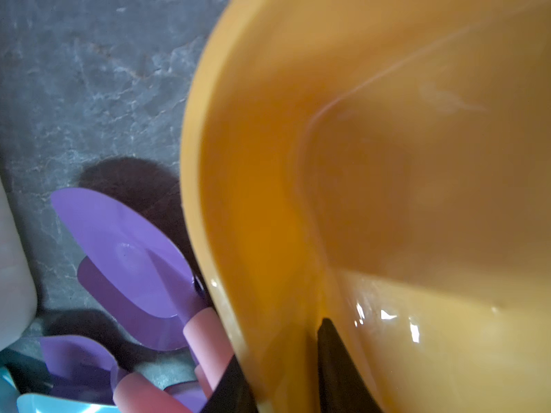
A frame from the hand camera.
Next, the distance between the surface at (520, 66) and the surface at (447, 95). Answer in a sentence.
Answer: In the real scene, the surface at (520, 66) and the surface at (447, 95) are separated by 2.3 centimetres, point to point.
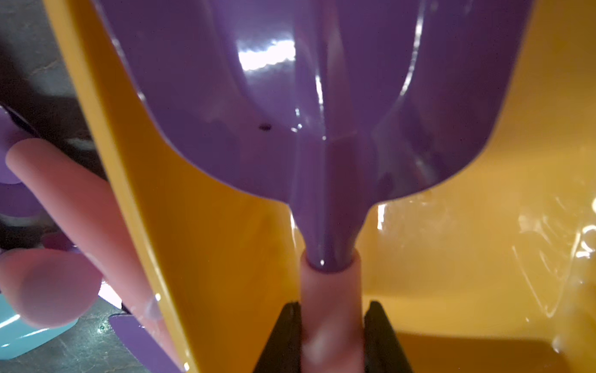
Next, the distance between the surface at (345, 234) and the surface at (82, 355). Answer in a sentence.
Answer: In the real scene, the surface at (345, 234) and the surface at (82, 355) are separated by 27.8 centimetres, point to point.
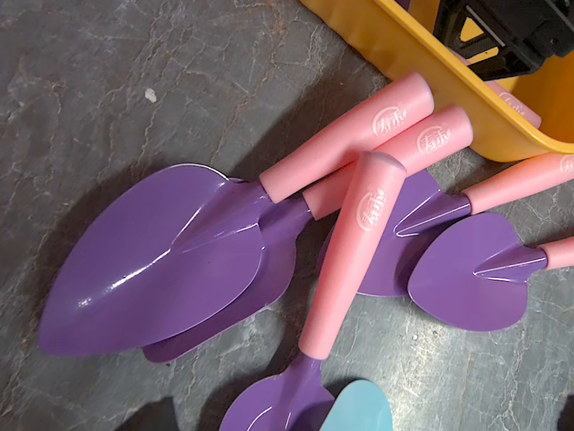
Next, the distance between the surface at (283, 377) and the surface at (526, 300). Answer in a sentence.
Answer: In the real scene, the surface at (283, 377) and the surface at (526, 300) are separated by 17.1 centimetres, point to point.
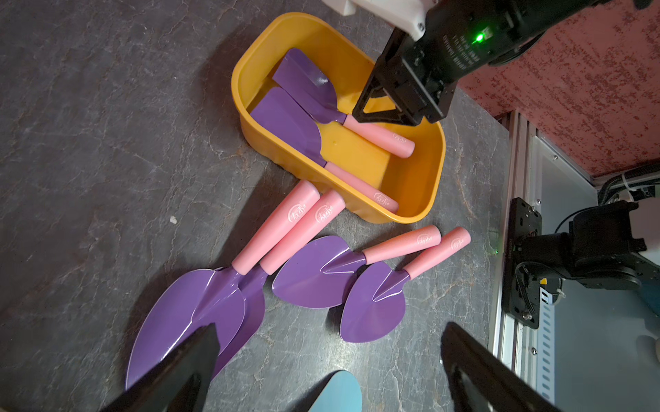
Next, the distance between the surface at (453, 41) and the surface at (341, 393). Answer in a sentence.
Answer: In the real scene, the surface at (453, 41) and the surface at (341, 393) are separated by 31.0 centimetres, point to point.
